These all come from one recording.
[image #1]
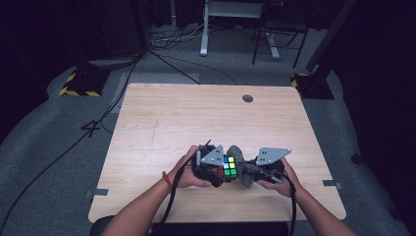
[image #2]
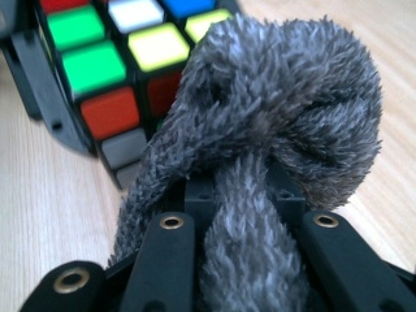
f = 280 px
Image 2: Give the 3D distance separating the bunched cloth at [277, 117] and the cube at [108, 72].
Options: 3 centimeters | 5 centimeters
5 centimeters
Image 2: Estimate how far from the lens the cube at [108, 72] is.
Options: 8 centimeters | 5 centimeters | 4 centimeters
8 centimeters
